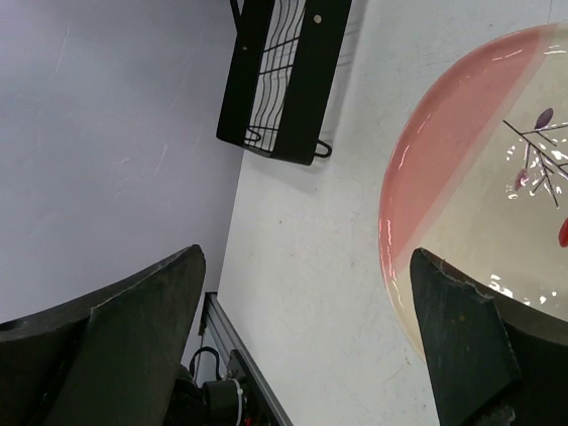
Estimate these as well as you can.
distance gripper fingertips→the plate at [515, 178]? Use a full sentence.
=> The straight-line distance between the gripper tips and the plate at [515, 178] is 13.9 centimetres.
